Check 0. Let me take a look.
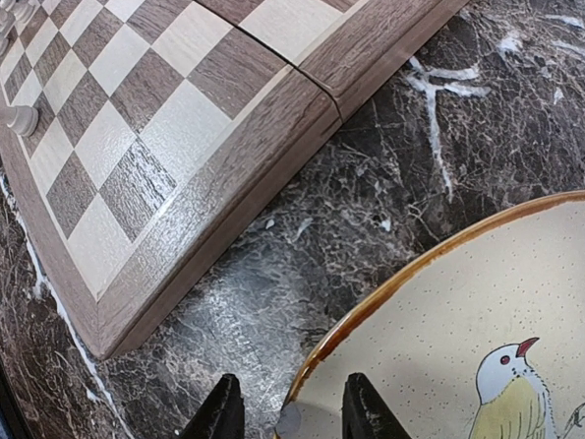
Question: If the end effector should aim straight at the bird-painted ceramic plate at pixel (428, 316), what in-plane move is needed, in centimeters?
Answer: To center the bird-painted ceramic plate at pixel (428, 316) on the tool axis, the gripper moves 4.3 cm to the right and 1.7 cm up.

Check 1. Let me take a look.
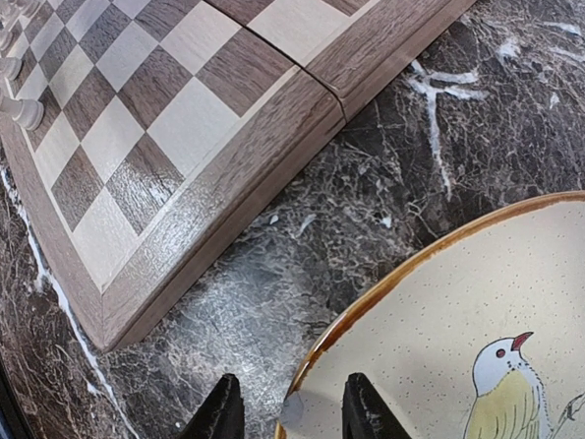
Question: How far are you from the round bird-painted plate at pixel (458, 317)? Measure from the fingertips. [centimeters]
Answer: Measured from the fingertips, the round bird-painted plate at pixel (458, 317) is 6.0 cm away.

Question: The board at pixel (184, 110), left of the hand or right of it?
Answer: To line up with the board at pixel (184, 110), the gripper must shift left.

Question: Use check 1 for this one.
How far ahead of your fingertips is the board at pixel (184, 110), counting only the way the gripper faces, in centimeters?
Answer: The gripper's remaining advance to be level with the board at pixel (184, 110) is 6.6 cm.

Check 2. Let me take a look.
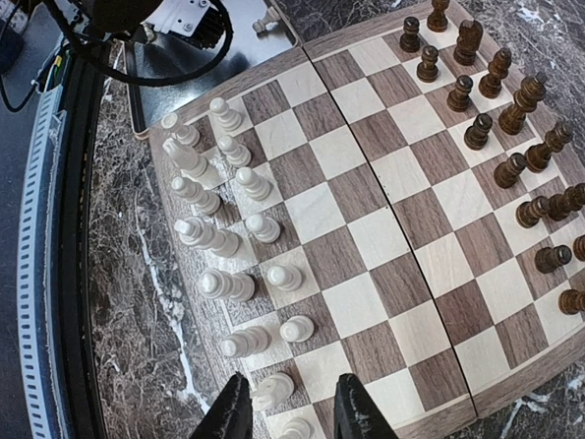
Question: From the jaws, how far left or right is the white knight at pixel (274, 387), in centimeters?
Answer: Measured sideways from the fingers, the position of the white knight at pixel (274, 387) is 0.9 cm to the left.

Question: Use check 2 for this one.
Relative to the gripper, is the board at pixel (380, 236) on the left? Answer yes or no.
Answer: No

